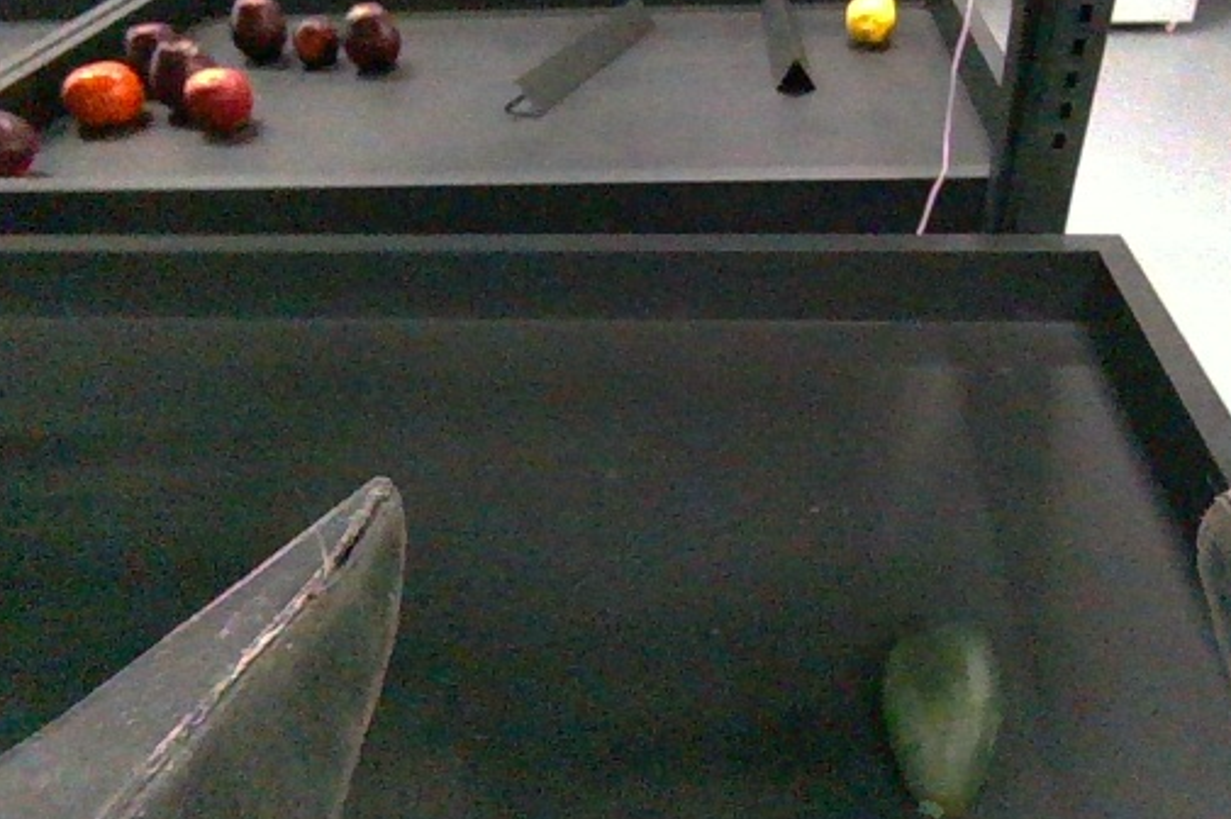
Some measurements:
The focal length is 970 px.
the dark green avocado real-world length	8.8 centimeters
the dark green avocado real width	5.7 centimeters
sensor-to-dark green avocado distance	46.6 centimeters
